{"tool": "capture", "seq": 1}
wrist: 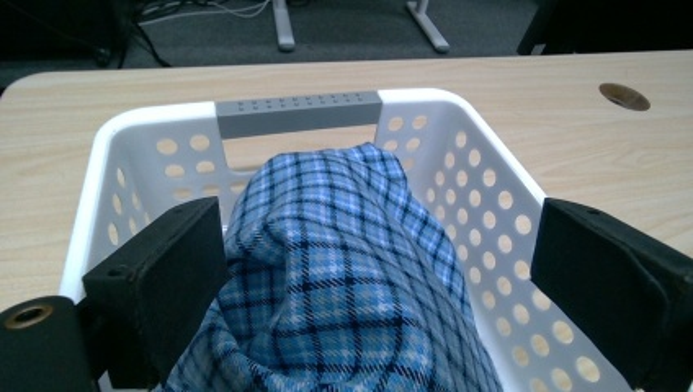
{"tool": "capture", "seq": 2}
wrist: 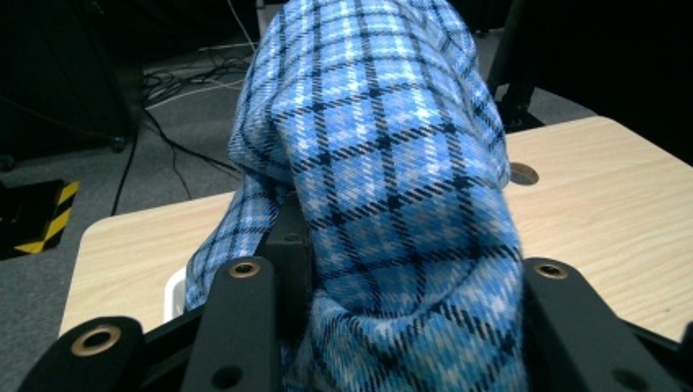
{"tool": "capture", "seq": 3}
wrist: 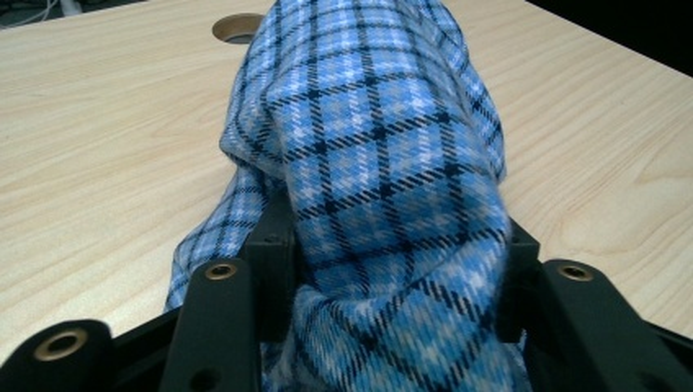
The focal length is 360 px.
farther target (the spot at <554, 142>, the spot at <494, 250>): the spot at <554, 142>
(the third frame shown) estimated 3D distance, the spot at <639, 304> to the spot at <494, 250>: 13 centimetres
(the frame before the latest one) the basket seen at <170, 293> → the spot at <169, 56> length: 215 centimetres
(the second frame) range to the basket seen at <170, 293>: 27 centimetres
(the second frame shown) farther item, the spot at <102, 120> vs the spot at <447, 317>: the spot at <102, 120>
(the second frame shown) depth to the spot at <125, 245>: 39 centimetres
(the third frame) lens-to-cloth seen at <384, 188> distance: 7 centimetres
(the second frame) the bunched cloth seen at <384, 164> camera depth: 7 centimetres
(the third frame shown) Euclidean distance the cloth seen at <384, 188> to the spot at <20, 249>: 17 centimetres
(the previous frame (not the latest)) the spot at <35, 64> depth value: 123 centimetres
